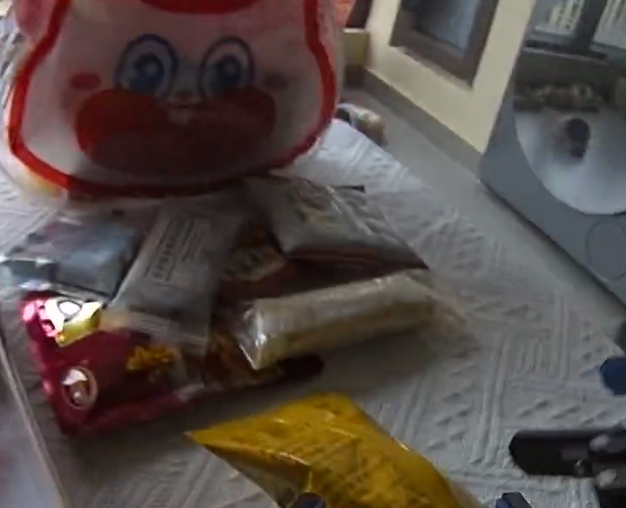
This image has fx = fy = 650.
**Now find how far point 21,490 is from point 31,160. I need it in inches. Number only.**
7.6

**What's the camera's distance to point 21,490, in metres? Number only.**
0.220

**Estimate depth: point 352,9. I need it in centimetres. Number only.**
217.2

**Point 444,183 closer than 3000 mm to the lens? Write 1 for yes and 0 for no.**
1

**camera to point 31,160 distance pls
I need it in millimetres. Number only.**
344

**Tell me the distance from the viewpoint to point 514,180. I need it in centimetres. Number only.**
161.0

